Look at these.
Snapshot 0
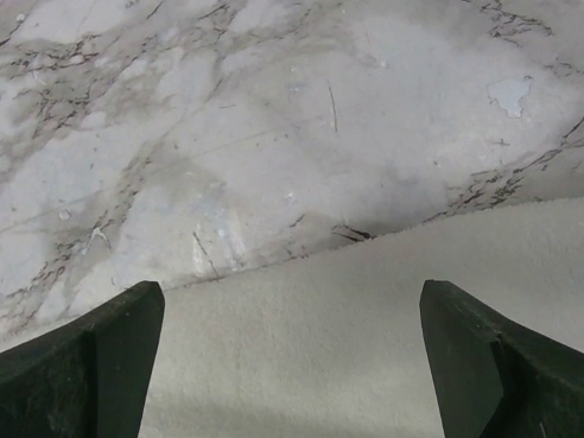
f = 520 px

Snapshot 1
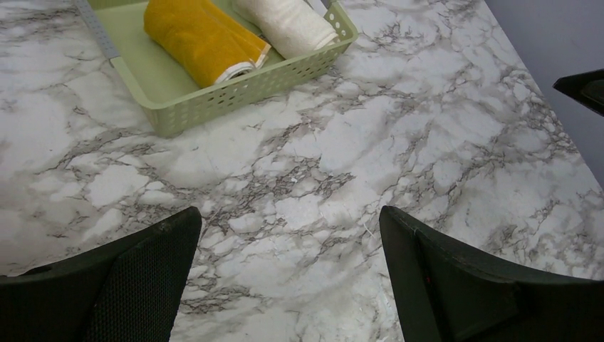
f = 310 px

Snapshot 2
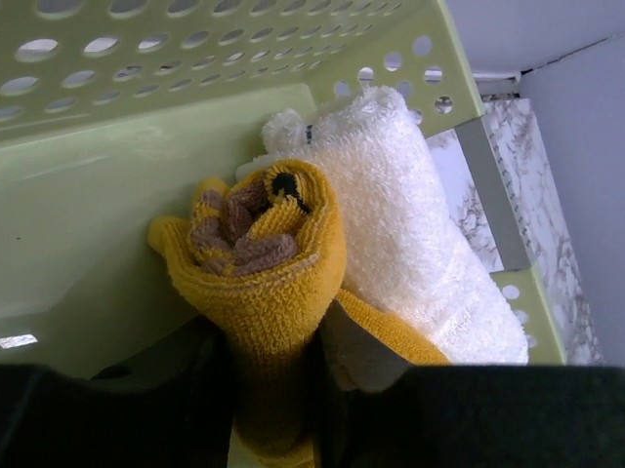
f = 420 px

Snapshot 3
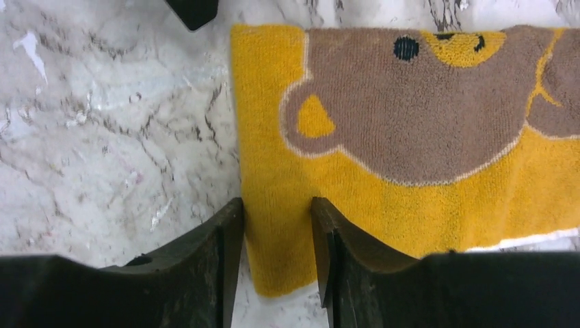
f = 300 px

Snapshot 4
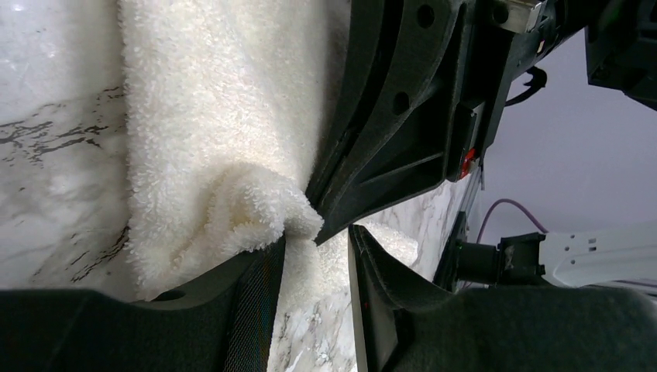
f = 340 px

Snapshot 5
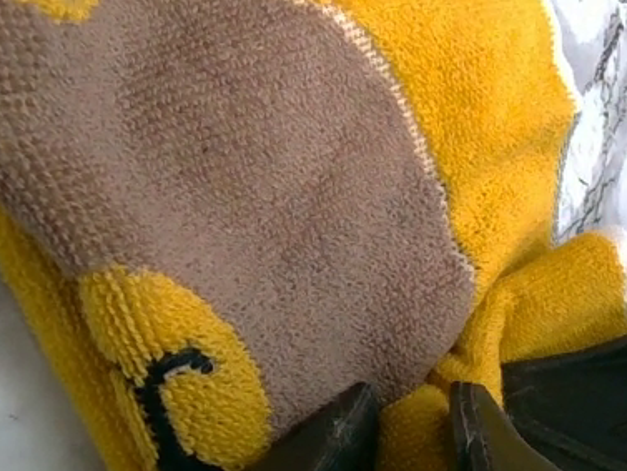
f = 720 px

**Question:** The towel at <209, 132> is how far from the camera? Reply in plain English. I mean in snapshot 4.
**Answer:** The towel at <209, 132> appears at a camera distance of 11.0 cm.

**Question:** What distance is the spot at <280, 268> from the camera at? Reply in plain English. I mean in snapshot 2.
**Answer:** In camera coordinates, the spot at <280, 268> has a depth of 9.8 cm.

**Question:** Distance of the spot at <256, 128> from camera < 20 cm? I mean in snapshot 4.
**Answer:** yes

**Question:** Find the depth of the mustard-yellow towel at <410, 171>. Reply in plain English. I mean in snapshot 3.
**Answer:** The distance between the lens and the mustard-yellow towel at <410, 171> is 15.8 cm.

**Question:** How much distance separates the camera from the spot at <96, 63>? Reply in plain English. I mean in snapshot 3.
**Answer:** The camera depth at the spot at <96, 63> is 13.0 cm.

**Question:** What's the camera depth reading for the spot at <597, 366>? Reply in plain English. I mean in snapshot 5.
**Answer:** The distance from the camera to the spot at <597, 366> is 15.8 cm.

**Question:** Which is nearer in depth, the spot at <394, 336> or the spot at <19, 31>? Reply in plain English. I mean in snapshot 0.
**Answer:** Out of the spot at <394, 336> and the spot at <19, 31>, closest to the camera is the spot at <394, 336>.

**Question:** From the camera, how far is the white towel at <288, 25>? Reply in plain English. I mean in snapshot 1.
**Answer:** The z-distance from the camera to the white towel at <288, 25> is 39.9 cm.

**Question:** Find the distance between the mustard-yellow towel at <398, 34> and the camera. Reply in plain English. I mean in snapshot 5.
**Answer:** Along the camera's viewing axis, the mustard-yellow towel at <398, 34> is 14.9 cm out.

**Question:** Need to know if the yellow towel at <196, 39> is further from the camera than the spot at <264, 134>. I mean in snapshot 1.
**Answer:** no

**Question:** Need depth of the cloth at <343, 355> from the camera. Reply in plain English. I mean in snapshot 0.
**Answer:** The cloth at <343, 355> lies at roughly 21.5 cm from the camera.

